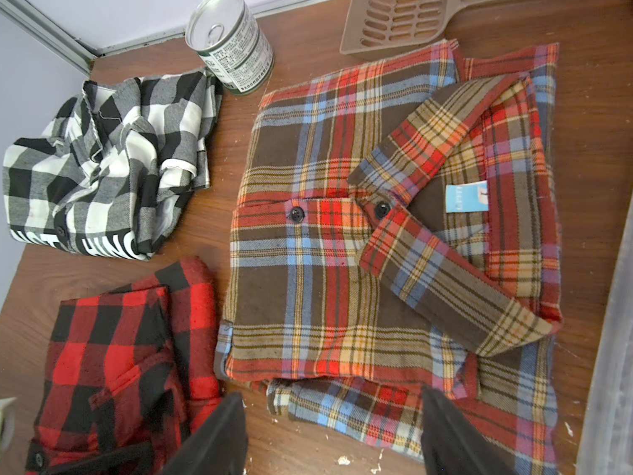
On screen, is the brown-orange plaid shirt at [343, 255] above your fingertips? yes
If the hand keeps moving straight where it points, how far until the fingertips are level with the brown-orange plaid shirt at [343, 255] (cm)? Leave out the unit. 13.9
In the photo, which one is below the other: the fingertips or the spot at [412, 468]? the spot at [412, 468]
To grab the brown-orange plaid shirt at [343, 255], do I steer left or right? right
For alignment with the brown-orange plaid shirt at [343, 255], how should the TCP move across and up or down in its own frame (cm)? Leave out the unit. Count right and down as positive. (2.0, 2.0)
